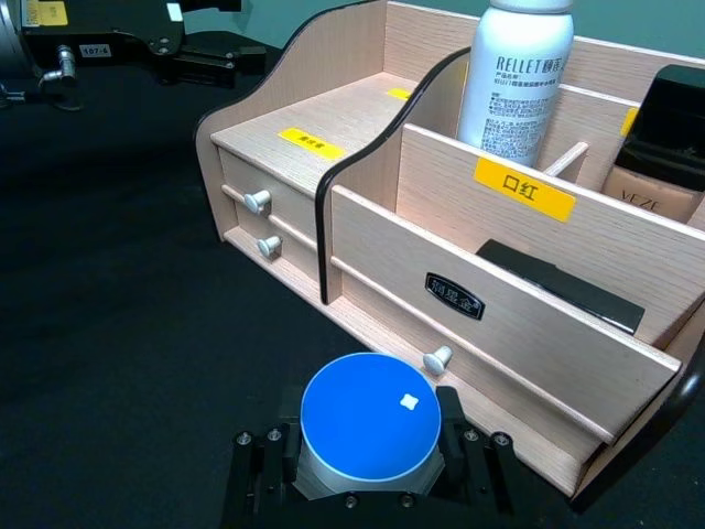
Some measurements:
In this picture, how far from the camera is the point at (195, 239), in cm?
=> 32.9
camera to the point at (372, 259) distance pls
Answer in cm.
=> 22.1
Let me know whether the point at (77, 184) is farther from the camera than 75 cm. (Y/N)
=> N
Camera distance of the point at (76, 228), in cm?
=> 34.0
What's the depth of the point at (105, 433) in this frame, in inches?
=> 8.5
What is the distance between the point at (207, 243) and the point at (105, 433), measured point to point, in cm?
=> 15.1
